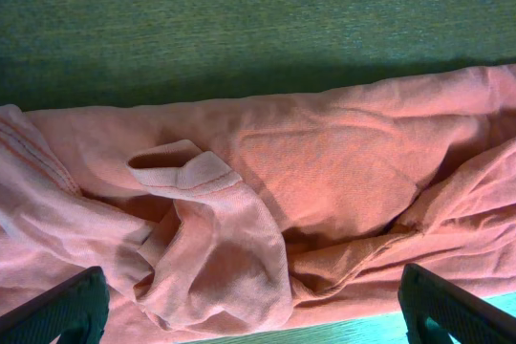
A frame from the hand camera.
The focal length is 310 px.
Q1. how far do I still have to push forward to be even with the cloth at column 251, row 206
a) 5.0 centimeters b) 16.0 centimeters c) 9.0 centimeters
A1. a)

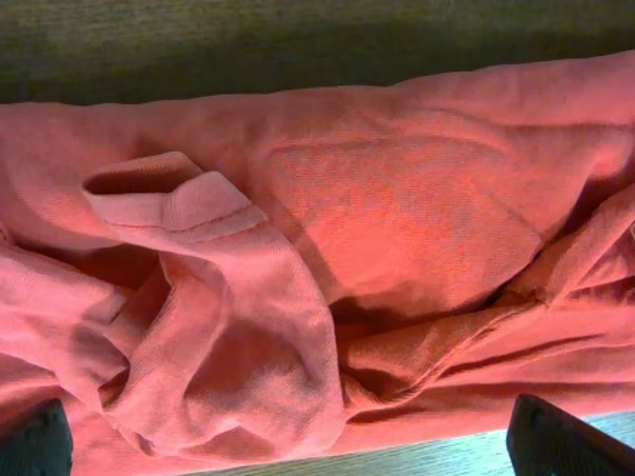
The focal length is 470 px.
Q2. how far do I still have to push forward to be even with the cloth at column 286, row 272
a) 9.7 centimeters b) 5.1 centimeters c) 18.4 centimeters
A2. b)

